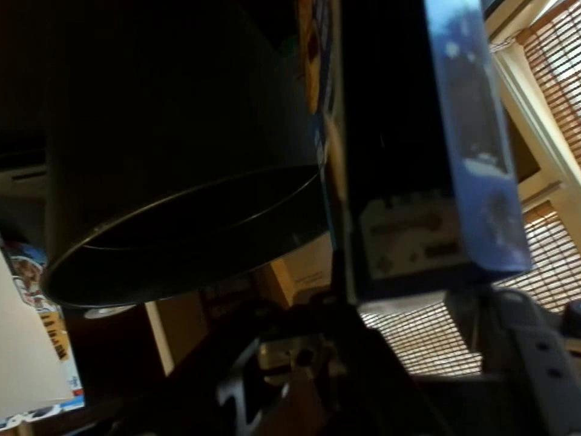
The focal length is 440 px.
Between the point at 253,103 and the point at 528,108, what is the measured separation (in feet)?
3.725

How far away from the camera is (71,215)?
11.44 inches

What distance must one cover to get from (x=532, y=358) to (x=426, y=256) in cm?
3.1

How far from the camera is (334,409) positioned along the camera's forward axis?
98 millimetres

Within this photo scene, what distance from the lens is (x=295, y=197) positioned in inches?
20.15

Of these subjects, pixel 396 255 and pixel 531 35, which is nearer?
pixel 396 255

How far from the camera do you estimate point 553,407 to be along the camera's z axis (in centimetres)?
7.4

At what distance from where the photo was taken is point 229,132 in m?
0.286

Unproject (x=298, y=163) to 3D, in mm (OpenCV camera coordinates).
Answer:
(5, -35, 287)

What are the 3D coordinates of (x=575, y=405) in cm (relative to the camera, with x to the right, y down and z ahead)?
(5.0, 3.3, 7.5)

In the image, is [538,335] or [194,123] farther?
[194,123]

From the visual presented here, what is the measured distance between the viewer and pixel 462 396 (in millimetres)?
89

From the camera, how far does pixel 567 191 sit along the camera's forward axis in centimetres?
117.9

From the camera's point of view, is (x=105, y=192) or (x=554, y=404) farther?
(x=105, y=192)

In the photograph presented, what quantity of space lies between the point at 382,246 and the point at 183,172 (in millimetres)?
185

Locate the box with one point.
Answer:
(477,146)

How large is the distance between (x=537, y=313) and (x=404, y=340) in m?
1.818

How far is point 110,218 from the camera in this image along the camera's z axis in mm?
270
